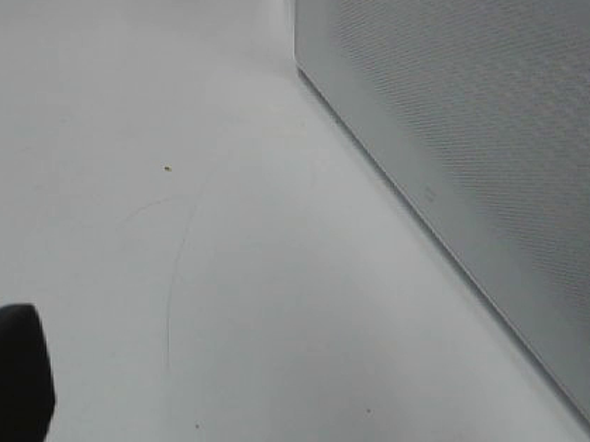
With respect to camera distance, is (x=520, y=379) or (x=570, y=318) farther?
(x=520, y=379)

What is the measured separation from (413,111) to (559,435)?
0.20m

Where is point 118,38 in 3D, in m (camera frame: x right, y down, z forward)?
(-0.143, -0.149, 0.568)

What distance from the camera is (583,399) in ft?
1.21

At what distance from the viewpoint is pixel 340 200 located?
0.46 meters

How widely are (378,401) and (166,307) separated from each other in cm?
13.3

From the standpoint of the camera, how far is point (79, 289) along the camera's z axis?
41.9 centimetres

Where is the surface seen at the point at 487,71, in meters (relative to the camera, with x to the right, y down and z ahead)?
(0.094, -0.073, 0.333)

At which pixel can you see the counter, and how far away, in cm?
(92,161), 48.4 cm

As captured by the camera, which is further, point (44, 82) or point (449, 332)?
point (44, 82)

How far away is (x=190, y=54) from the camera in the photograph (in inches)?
21.97

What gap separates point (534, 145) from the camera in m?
0.32

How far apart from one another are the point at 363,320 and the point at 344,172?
0.385 feet

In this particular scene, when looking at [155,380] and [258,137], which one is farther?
[258,137]

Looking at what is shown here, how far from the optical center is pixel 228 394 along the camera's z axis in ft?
1.24

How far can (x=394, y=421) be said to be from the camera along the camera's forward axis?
37.1 cm

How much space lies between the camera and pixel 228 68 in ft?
1.80
